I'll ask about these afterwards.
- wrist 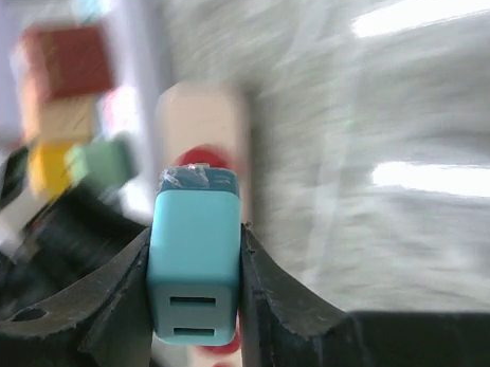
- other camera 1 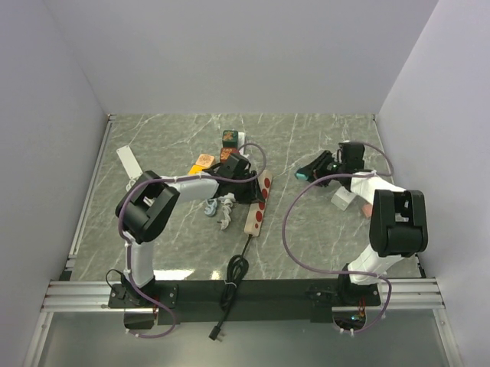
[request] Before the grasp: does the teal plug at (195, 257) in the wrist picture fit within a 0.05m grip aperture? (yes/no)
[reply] yes
